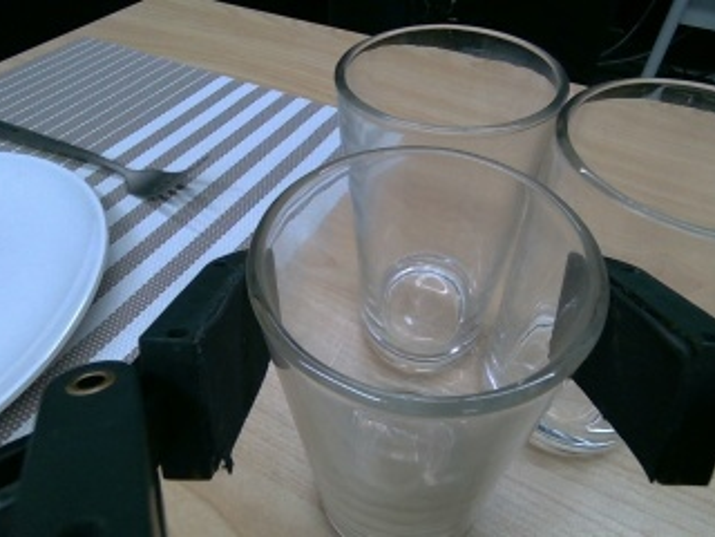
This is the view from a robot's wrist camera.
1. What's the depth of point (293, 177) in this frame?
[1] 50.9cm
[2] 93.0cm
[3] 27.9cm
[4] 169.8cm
3
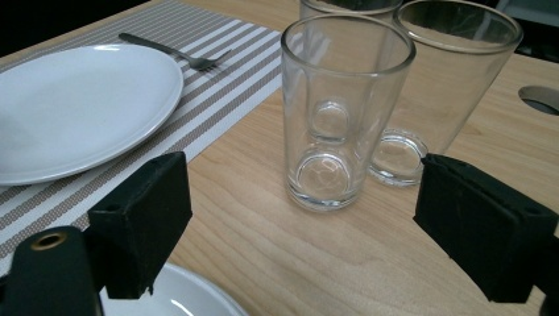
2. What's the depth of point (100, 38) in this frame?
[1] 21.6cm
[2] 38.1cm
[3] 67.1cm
2
